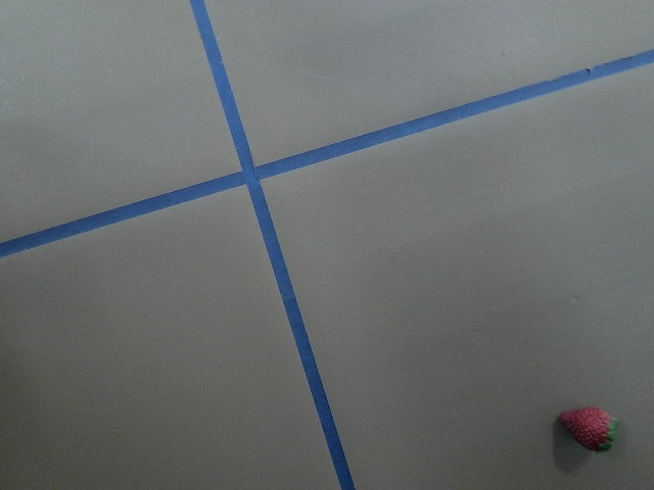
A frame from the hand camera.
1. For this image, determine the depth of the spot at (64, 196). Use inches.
13.4
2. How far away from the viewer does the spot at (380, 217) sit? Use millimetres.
351
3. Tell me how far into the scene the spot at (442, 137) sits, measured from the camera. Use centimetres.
35.3
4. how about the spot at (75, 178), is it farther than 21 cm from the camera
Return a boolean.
True
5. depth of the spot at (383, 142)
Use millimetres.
351
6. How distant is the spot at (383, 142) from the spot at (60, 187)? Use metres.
0.236
